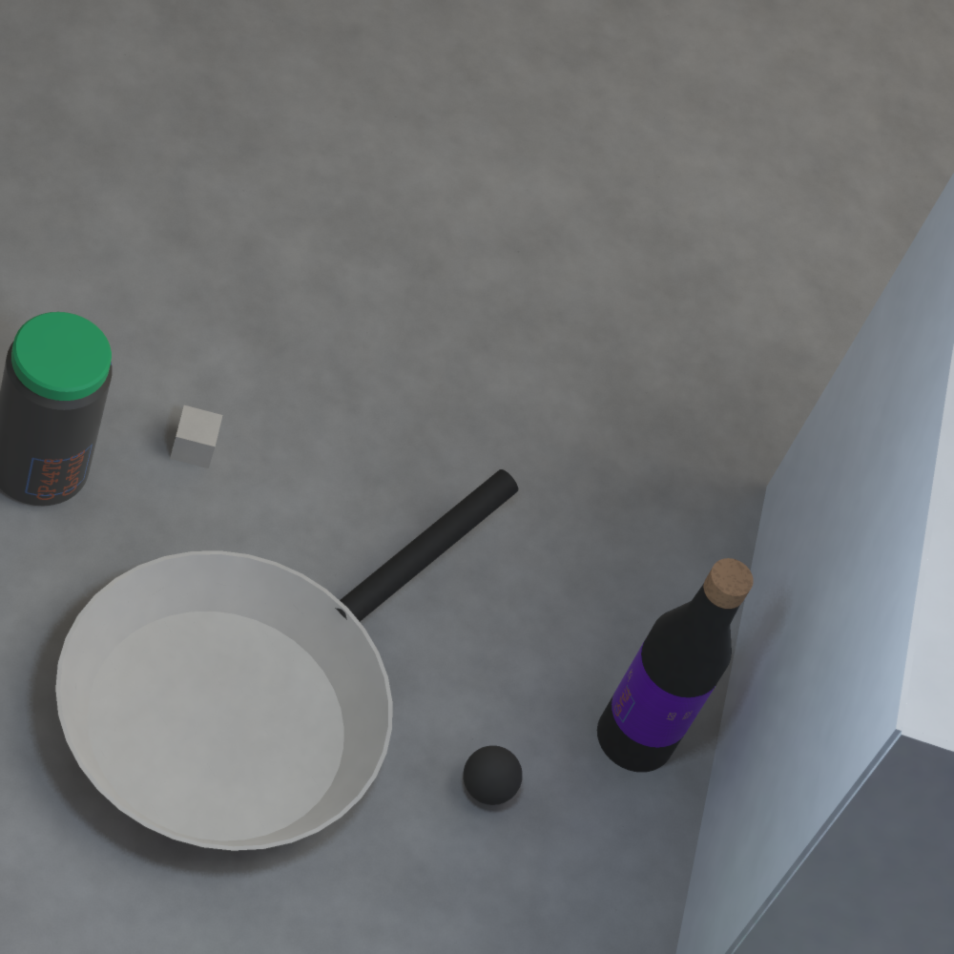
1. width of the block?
3 centimeters
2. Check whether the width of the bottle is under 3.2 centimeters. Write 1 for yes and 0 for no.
0
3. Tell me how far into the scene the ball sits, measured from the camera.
201 centimeters
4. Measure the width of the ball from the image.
4 centimeters
